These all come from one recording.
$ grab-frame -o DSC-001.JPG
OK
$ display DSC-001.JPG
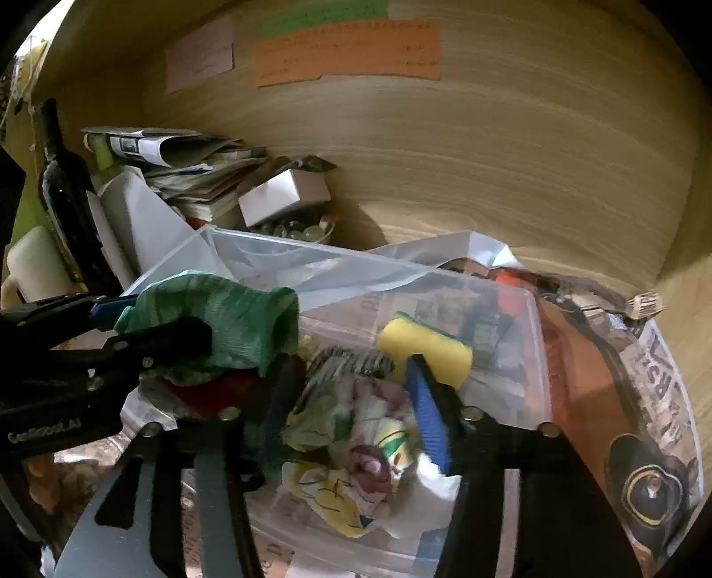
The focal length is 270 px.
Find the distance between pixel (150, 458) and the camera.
0.053 meters
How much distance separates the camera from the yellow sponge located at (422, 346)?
0.164 meters
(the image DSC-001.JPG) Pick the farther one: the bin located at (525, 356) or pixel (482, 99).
Pixel (482, 99)
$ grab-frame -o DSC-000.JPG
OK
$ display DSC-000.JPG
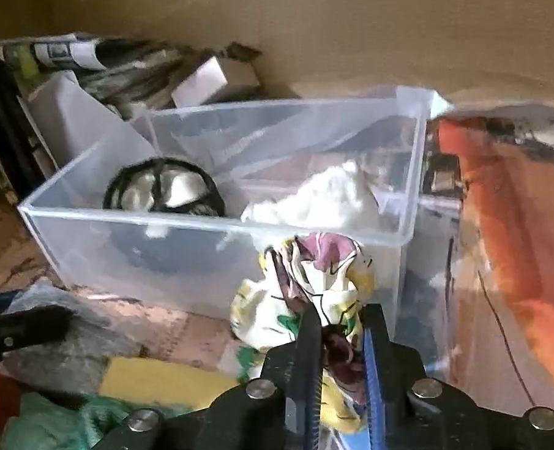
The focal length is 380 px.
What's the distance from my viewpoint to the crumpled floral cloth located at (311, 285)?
0.123 meters
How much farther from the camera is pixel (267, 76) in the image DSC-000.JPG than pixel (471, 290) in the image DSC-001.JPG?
0.258 meters
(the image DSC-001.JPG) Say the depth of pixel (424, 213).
0.276 meters
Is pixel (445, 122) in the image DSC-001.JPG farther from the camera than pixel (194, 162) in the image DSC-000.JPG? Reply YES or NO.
NO
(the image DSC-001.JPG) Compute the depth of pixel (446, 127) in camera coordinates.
0.211 meters
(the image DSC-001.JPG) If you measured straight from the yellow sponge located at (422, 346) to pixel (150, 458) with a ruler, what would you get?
0.152 meters
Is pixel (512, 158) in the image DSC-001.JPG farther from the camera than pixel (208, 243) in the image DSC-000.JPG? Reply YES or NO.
YES
